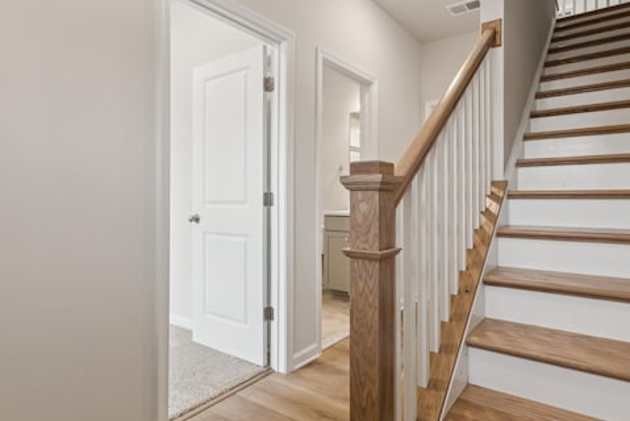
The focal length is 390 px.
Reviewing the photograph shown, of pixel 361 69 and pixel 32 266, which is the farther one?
pixel 361 69

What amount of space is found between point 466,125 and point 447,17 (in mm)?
2413

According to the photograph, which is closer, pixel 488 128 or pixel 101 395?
pixel 101 395

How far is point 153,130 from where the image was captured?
1.74 meters

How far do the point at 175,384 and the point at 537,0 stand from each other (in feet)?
12.1

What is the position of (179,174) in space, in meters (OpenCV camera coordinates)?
(-1.12, -0.31, 3.30)

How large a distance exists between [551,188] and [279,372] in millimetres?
1925

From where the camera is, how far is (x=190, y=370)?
255 cm

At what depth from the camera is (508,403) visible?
1.39 meters

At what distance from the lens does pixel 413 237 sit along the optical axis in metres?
1.26

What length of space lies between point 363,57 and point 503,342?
2.48 meters

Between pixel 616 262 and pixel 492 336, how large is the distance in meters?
0.64

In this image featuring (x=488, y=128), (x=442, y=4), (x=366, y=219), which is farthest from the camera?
(x=442, y=4)

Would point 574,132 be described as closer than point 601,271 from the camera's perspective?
No

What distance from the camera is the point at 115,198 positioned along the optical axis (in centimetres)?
163

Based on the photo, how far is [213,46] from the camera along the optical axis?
9.51 feet

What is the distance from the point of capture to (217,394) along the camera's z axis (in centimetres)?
226

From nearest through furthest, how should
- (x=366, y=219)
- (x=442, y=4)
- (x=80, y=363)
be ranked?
(x=366, y=219)
(x=80, y=363)
(x=442, y=4)

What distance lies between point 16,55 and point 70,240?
66 centimetres

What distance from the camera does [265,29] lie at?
2246 mm

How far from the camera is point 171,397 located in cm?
223

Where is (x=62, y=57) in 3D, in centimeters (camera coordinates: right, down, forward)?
(-92, -57, 145)

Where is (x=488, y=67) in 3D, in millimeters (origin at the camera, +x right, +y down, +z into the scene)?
(940, -772, 2010)
